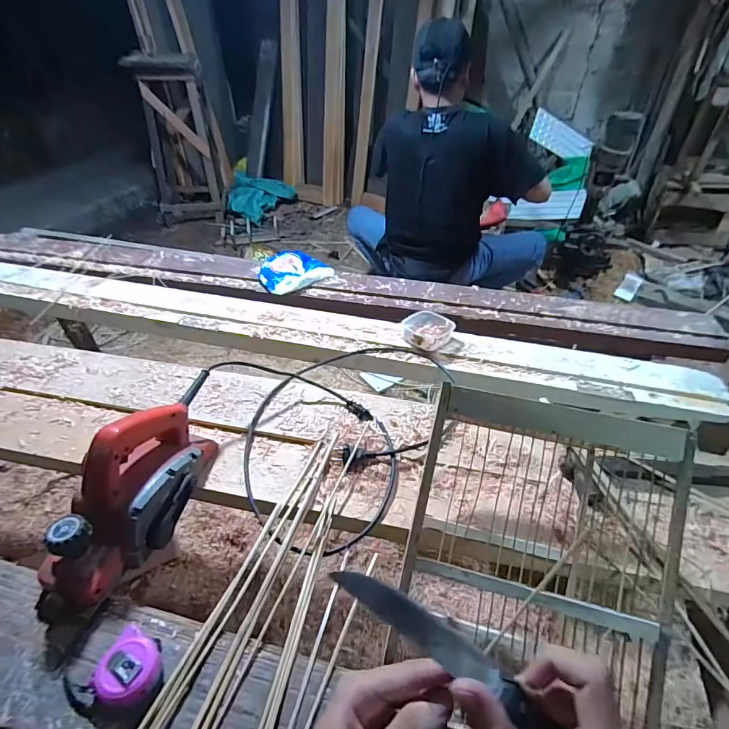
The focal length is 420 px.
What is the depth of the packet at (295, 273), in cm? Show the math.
Edge pixels: (264, 289), (329, 265)
Physical size ≈ 17.7 cm
Size in pixels = √((329 − 264)² + (289 − 265)²) = 69 px
Distance = focal length × physical size ÷ size in pixels = 420 × 17.7 ÷ 69 = 107.7 cm
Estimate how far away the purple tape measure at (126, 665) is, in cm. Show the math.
Edge pixels: (152, 638), (105, 704)
Physical size ≈ 8.2 cm
Size in pixels = √((152 − 105)² + (704 − 638)²) = 81 px
Distance = focal length × physical size ÷ size in pixels = 420 × 8.2 ÷ 81 = 42.5 cm
